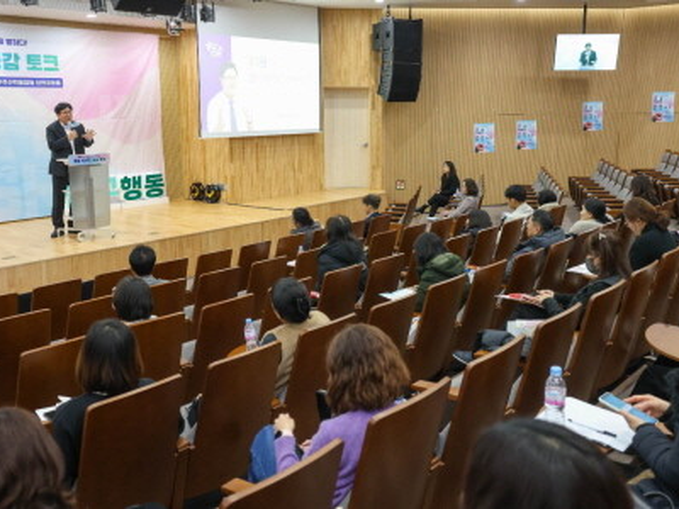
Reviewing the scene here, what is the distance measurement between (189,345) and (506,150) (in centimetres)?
1140

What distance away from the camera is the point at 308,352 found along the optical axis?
3.36 m

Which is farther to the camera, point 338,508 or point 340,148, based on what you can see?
point 340,148

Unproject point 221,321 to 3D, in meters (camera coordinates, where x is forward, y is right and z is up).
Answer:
(4.14, -0.61, -0.35)

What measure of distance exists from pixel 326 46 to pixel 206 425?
35.1ft

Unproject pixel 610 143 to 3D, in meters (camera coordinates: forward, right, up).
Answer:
(15.25, 5.23, 2.15)

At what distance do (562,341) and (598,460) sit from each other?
2209mm

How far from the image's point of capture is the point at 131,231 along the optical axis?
9204 mm

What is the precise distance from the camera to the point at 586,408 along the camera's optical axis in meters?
2.80

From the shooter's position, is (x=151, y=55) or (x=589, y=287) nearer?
(x=589, y=287)

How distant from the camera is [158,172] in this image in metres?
11.8

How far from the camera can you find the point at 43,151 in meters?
10.4

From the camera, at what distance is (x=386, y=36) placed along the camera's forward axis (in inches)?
496

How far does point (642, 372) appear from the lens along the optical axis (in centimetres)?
436

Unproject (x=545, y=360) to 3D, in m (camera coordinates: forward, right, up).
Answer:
(3.20, 0.84, -0.43)

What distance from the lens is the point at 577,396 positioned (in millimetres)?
3686

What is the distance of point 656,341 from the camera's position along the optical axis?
3.49 meters

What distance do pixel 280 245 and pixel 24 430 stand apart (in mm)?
5529

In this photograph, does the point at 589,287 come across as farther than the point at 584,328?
Yes

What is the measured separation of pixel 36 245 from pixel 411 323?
5451 millimetres

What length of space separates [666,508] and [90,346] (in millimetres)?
1874

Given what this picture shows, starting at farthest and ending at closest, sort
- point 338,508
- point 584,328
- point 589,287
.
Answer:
point 589,287 > point 584,328 > point 338,508

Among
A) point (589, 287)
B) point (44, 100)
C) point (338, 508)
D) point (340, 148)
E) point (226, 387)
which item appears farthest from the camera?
point (340, 148)
